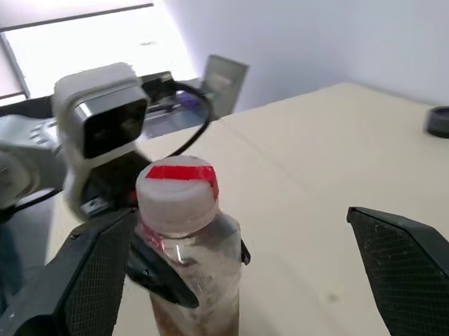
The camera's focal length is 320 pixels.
For a 1 in opening, is the white cap at (174, 206) narrow enough? Write 1 for yes and 0 for no.
0
